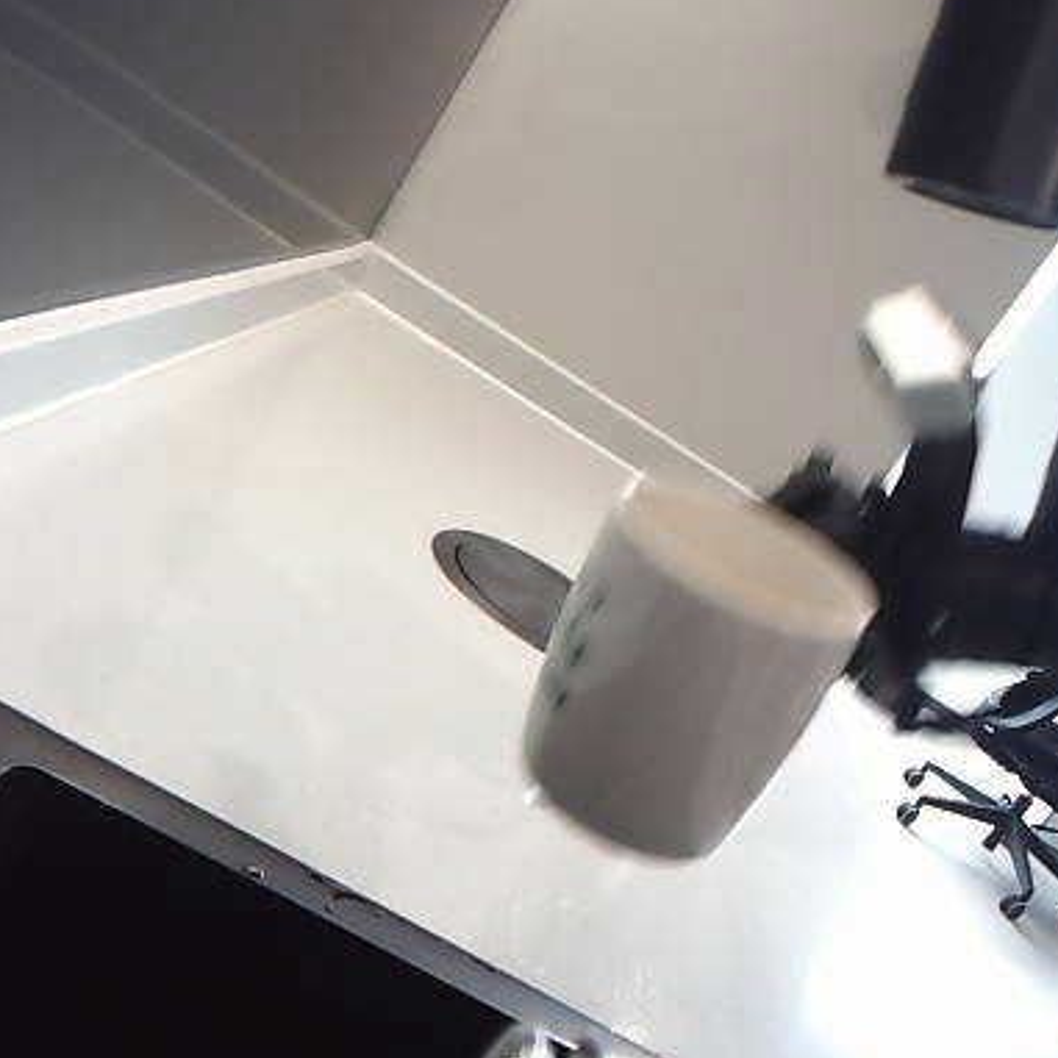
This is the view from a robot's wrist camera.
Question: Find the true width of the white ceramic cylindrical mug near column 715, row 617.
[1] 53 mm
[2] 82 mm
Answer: 2

